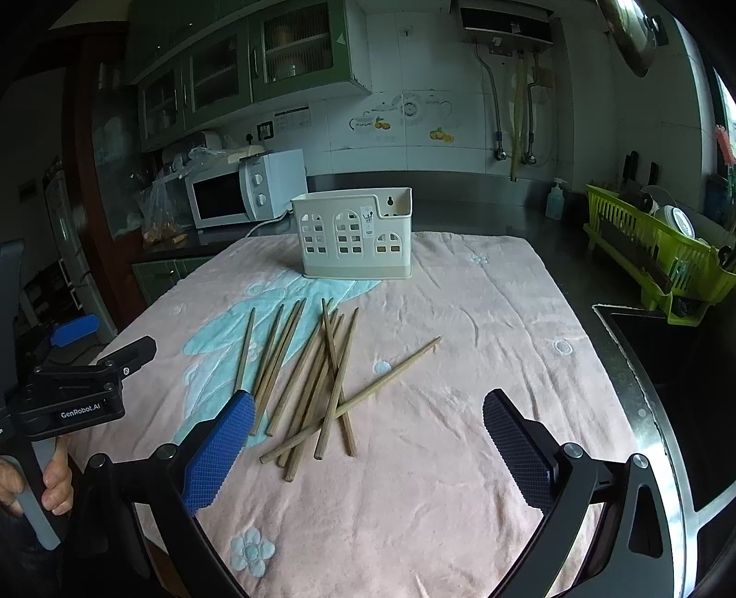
Prompt: How far is the spot at pixel (558, 136) from where the picture was taken in mm?
Response: 793

Prompt: Depth of the spot at pixel (153, 296) from the viewer in mm?
Response: 1090

Prompt: Depth estimate for the spot at pixel (346, 361), please. In mm, please.
Response: 303

Prompt: Length of the straight line joining the spot at pixel (346, 361) and the spot at pixel (452, 123) in mm?
Response: 1098

